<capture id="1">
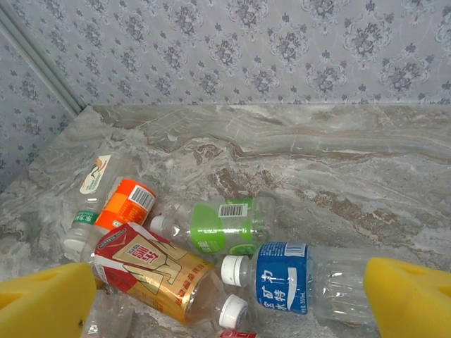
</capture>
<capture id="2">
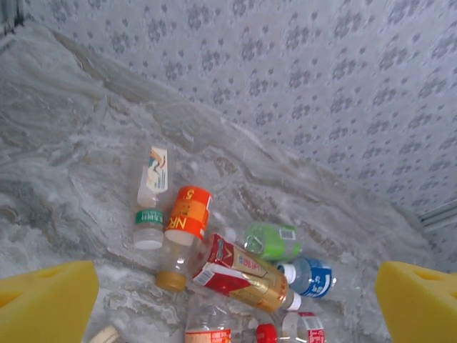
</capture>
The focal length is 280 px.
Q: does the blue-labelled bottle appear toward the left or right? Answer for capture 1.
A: right
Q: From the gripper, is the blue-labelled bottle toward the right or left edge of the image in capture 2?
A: right
